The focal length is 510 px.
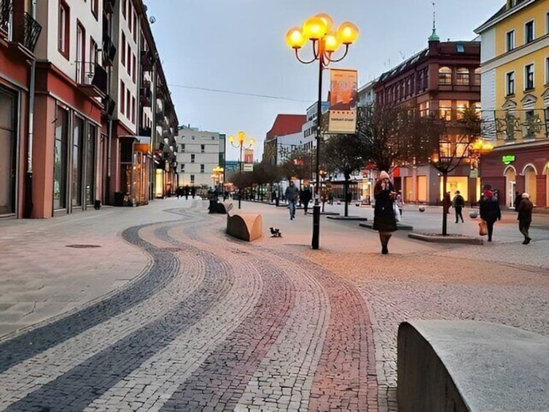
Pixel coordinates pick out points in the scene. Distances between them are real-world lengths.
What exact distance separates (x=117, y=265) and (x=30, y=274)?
5.13 feet

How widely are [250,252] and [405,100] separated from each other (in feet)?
189

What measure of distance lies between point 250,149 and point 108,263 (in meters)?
30.4

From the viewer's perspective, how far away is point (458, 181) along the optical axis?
57960 mm

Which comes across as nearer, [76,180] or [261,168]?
[76,180]

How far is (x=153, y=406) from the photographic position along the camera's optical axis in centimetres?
339

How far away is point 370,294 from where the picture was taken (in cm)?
731

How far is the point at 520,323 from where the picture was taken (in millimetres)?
5724

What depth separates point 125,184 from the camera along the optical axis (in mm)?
36338

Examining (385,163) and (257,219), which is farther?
(385,163)

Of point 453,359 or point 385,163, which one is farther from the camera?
point 385,163

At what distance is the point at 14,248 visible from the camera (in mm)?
10984

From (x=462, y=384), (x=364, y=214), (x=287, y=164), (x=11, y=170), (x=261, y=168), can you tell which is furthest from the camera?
(x=261, y=168)

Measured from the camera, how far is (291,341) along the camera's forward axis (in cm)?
499

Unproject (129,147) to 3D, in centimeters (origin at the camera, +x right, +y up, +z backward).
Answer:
(-1038, 417, -3627)

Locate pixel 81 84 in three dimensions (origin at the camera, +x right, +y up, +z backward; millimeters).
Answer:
(-8728, 5469, -22925)

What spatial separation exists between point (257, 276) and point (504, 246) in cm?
910

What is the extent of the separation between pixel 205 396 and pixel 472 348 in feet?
6.29

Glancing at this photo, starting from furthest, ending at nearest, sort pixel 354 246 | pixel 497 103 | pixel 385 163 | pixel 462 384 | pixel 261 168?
pixel 261 168, pixel 497 103, pixel 385 163, pixel 354 246, pixel 462 384

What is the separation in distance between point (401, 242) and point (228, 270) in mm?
7497

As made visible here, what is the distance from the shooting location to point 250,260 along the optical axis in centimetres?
1058

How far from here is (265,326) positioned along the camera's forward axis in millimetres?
5529

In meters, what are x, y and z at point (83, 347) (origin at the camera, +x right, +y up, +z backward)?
(-1.77, -1.31, -4.71)
